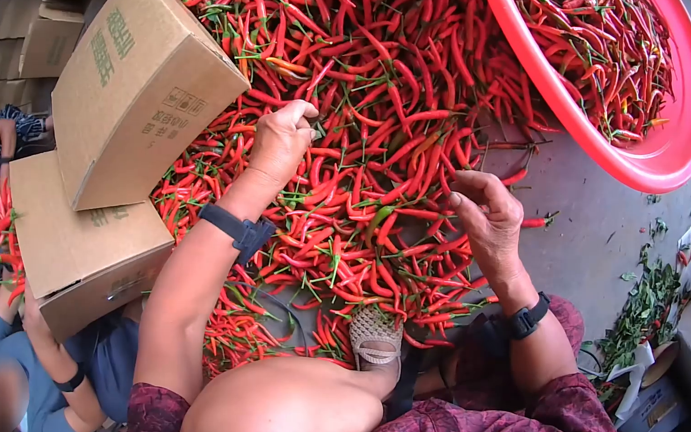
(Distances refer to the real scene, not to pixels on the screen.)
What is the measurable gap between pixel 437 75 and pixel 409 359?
1.644 ft

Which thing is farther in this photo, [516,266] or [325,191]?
[325,191]

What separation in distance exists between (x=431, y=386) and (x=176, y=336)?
446 millimetres

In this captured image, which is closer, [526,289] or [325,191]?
[526,289]

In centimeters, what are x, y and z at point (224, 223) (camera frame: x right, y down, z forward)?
(-13.5, 0.8, 29.0)

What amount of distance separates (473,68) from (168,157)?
18.65 inches

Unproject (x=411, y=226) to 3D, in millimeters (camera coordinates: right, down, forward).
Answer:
(103, 17, 426)

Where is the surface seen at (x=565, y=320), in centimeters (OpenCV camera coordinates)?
(31.7, 15.0, 28.7)

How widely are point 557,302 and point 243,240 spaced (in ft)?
1.473

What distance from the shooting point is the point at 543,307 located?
0.886ft

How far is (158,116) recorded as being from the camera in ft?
0.885

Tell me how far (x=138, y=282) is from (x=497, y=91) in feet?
2.109

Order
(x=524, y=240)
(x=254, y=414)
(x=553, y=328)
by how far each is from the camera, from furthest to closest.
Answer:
(x=524, y=240) > (x=553, y=328) > (x=254, y=414)

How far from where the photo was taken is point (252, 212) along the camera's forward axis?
308 millimetres

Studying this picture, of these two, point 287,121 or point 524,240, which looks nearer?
point 287,121

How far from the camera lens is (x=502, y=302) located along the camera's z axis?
286mm

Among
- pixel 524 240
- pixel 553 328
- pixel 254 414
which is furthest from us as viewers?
pixel 524 240

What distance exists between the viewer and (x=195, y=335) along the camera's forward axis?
0.250m

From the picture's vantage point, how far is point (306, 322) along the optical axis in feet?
1.719

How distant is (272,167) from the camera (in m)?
0.314

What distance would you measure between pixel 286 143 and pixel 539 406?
0.450 metres

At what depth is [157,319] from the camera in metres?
0.220

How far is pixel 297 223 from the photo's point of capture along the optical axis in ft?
1.363
